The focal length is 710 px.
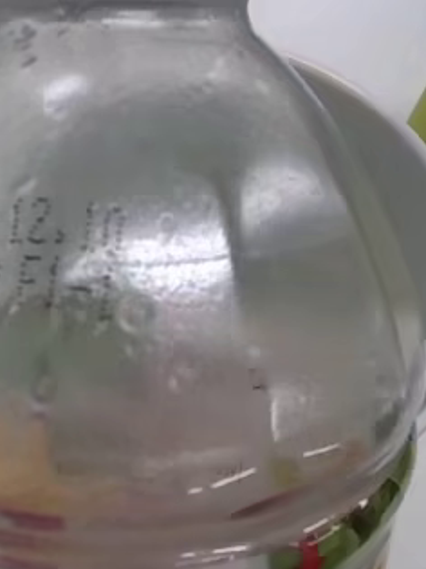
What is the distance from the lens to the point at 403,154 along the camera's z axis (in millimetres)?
338

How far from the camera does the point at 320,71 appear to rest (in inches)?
13.65

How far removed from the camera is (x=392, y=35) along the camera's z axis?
682 mm

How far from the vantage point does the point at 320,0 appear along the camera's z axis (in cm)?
68.4

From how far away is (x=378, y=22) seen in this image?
0.687m

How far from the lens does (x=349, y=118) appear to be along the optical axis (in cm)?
35.0

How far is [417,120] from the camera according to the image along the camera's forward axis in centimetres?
48.7
